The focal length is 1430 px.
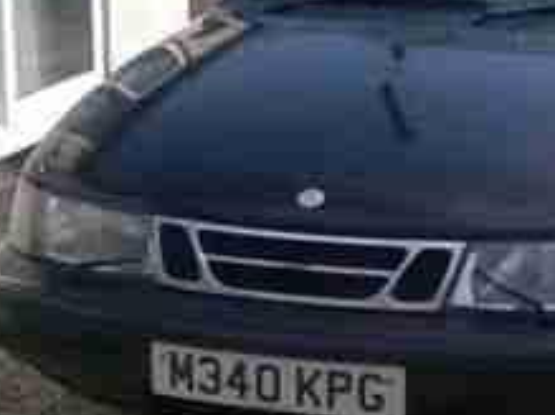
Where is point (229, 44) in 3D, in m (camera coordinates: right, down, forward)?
(-0.13, -0.45, 3.96)

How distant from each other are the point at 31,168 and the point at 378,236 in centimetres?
97

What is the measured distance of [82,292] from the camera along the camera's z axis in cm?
322

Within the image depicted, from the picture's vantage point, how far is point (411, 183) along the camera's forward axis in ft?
10.0

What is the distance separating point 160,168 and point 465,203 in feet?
2.34

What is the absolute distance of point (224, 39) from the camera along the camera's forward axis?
402cm

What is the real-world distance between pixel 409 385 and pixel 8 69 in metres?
3.94

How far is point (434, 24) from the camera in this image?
3934mm

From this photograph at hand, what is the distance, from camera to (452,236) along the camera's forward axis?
2.93m

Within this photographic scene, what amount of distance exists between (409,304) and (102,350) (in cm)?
68

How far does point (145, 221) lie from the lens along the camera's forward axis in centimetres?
317

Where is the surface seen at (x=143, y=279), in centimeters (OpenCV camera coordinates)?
(-29, 16, 316)

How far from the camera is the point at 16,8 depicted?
668 cm

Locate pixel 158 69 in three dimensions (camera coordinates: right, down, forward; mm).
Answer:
(-313, -370, 3878)

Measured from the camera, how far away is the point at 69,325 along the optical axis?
10.5ft

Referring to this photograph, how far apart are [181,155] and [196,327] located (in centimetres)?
45

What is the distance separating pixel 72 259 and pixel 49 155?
0.37m

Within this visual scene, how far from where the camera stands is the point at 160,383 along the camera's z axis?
10.2ft
